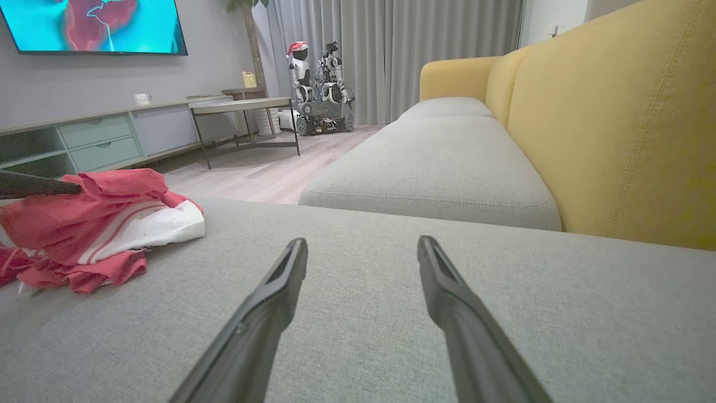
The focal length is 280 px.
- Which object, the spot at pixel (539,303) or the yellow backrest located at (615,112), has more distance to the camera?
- the yellow backrest located at (615,112)
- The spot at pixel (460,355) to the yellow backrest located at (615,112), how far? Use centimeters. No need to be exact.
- 53 cm
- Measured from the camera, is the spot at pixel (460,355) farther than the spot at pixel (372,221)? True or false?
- false
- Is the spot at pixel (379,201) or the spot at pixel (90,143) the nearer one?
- the spot at pixel (379,201)
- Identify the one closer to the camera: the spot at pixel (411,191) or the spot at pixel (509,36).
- the spot at pixel (411,191)
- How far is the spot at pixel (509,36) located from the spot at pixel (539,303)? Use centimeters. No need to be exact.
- 371 cm
